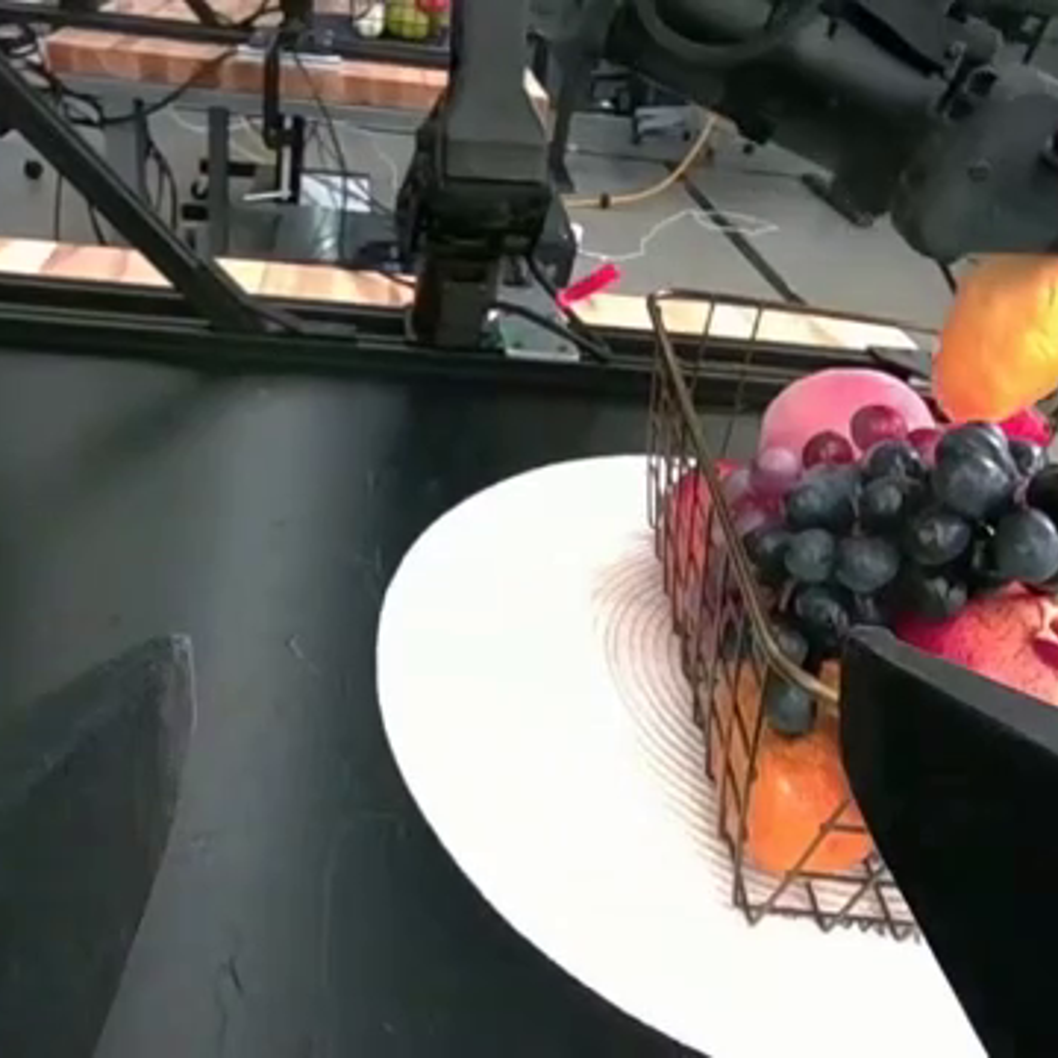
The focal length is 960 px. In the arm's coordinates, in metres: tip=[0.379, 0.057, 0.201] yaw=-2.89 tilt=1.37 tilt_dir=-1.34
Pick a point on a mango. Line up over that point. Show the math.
Mango: pixel (1038, 310)
Spot straight below the gripper: below the image
Offset right in the image ≈ 0.208 m
Offset up in the image ≈ 0.249 m
Image right, in the arm's axes = (cos(yaw), sin(yaw)) = (cos(-2.89), sin(-2.89)) = (-0.969, -0.249)
Image up, in the arm's axes = (-sin(yaw), cos(yaw)) = (0.249, -0.969)
Move = offset right × image right + offset up × image up = 0.208 × (-0.969, -0.249) + 0.249 × (0.249, -0.969) = (-0.140, -0.293) m
New position = tip + move = (0.379, 0.057) + (-0.140, -0.293) = (0.239, -0.236) m
Length of the move = √((-0.140)² + (-0.293)²) = 0.325 m
Lined up to begin with (within 0.02 m)? 0.325 ≥ 0.02, so no
